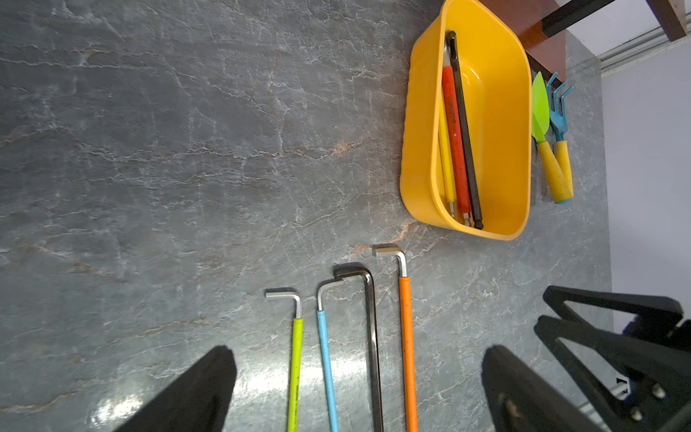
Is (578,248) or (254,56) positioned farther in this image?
(578,248)

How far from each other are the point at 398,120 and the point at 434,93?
6.3 centimetres

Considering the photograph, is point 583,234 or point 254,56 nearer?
point 254,56

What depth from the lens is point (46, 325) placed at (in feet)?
0.552

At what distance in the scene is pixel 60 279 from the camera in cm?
17.2

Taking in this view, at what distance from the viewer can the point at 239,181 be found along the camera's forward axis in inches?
8.73

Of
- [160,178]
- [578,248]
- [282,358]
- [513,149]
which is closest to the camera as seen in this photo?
[160,178]

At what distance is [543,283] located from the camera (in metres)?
0.429

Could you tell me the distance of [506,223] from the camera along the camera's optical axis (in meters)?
0.307

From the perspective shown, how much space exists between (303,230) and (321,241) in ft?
0.066

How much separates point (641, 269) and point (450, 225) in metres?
0.603

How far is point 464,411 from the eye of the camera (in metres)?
0.327

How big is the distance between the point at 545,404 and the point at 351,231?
8.24 inches

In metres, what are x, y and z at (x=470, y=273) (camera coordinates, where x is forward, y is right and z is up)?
(0.346, 0.169, -0.072)

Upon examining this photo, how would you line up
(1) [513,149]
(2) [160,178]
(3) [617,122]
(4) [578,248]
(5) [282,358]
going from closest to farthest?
(2) [160,178], (5) [282,358], (1) [513,149], (4) [578,248], (3) [617,122]

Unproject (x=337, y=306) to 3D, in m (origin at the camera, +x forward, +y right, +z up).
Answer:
(0.256, -0.007, -0.082)

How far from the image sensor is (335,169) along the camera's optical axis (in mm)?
264

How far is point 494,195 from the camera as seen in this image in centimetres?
33.2

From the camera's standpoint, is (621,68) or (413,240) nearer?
(413,240)

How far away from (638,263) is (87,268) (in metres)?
0.868

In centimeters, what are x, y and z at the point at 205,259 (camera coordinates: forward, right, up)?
(20.8, -10.8, -3.2)

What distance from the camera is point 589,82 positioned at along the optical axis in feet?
1.879

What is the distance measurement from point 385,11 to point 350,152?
0.173 m
